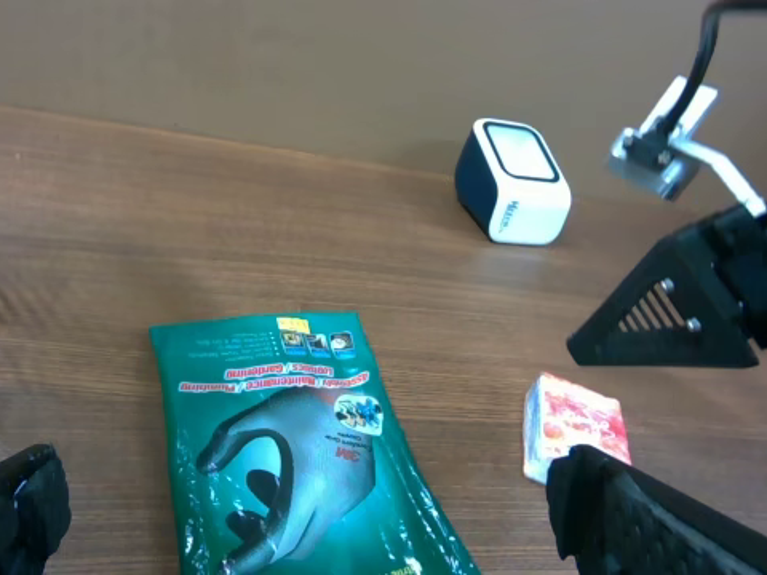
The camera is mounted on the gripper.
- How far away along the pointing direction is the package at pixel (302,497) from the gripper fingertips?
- 10.7 cm.
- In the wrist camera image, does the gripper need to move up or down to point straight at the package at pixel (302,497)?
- Down.
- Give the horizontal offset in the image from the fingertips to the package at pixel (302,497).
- 0.6 cm left.
